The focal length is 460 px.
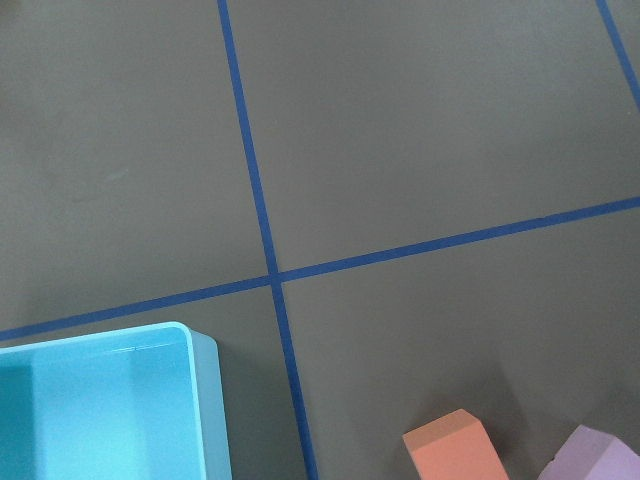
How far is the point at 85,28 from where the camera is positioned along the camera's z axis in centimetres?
52.5

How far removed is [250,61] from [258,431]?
1.245 ft

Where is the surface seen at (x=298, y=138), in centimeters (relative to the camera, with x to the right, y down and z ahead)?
(-2.2, -10.8, 48.4)

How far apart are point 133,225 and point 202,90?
0.16 m

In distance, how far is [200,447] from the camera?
331mm

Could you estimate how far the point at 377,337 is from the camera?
17.29 inches

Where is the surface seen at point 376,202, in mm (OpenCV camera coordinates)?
(57, -40, 466)

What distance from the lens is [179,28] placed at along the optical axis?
518mm

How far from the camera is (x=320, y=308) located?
44.8 centimetres

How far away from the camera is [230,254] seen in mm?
463

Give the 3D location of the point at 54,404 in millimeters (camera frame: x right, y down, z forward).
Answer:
(-252, 155, 439)

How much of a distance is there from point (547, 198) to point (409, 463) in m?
0.28

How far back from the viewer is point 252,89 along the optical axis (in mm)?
498

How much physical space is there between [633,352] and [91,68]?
0.62 m

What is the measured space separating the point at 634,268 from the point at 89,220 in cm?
54.0

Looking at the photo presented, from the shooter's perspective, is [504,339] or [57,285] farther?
[57,285]

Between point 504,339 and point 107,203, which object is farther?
point 107,203

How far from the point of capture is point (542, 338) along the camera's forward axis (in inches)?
16.96

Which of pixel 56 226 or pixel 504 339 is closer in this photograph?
pixel 504 339

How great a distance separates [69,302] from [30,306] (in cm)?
4.0

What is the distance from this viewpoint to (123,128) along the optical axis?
49.7cm
